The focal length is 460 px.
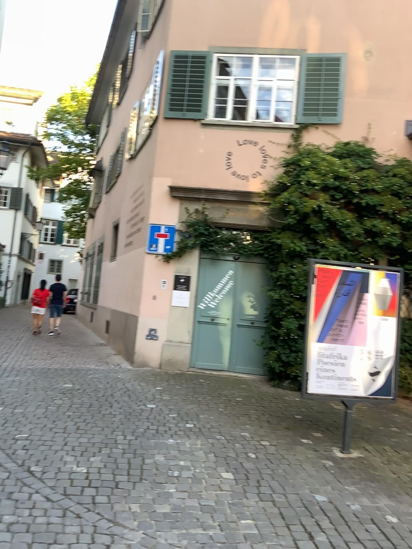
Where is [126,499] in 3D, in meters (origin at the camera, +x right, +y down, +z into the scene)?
(-0.54, 1.59, 3.13)

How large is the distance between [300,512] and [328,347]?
5.95ft

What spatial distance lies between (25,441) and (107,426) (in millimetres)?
830

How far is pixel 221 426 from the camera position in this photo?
4930 millimetres

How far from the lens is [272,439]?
470 cm

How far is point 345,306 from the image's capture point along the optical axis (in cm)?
473

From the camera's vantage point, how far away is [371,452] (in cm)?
456

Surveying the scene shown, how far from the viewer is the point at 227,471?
3.78 meters

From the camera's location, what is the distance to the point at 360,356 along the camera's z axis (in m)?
4.70

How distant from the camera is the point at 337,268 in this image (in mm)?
4762

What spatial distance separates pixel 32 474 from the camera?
3379mm

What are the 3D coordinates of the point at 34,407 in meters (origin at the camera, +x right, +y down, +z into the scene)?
(-1.82, 1.48, 4.88)

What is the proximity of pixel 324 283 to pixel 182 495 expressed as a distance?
2.49 metres

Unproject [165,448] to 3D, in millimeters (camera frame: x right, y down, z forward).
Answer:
(-364, 1635, 4156)

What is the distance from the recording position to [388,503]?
3.50 meters
